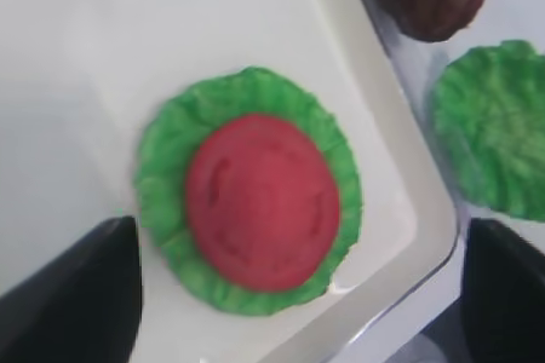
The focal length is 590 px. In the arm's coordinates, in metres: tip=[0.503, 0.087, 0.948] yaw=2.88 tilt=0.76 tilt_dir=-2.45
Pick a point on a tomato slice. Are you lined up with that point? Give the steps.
Tomato slice: pixel (263, 202)
Going straight down, the gripper lands at: (112, 240)
Error right in the image ≈ 0.052 m
Error up in the image ≈ 0.015 m
Image right, in the arm's axes = (cos(yaw), sin(yaw)) = (cos(2.88), sin(2.88)) = (-0.966, 0.259)
Image up, in the arm's axes = (-sin(yaw), cos(yaw)) = (-0.259, -0.966)
Move = error right · image right + error up · image up = 0.052 · (-0.966, 0.259) + 0.015 · (-0.259, -0.966) = (-0.054, -0.001) m
Target = tip + move = (0.503, 0.087) + (-0.054, -0.001) = (0.449, 0.086) m
Length of the move = √((-0.054)² + (-0.001)²) = 0.054 m
Lined up (within 0.02 m)? 0.054 ≥ 0.02, so no
